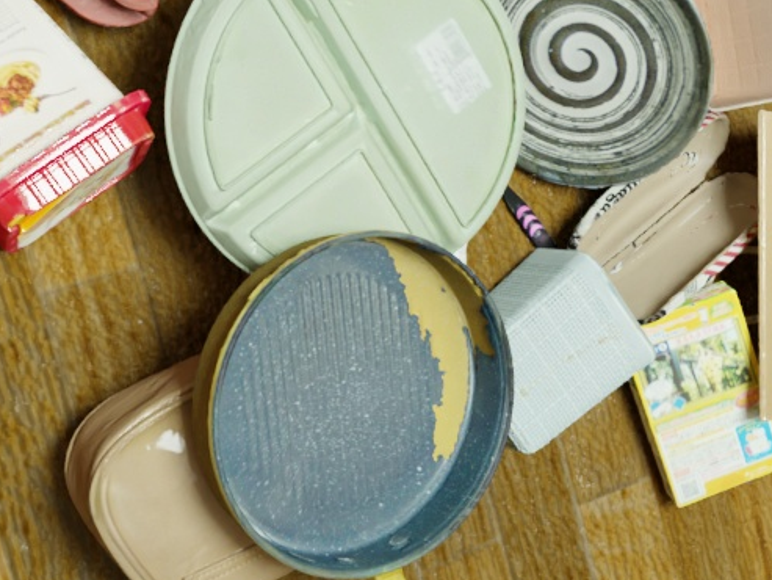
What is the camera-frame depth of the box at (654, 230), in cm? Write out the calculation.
Edges: (605, 274), (751, 174)
Actual span parallel to the image plane ≈ 12.2 cm
Span in the image = √((751 − 605)² + (274 − 174)²) = 177 px
Focal length ≈ 1440 px
Depth = focal length × actual span / span in the image = 1440 × 12.2 / 177 = 99.3 cm
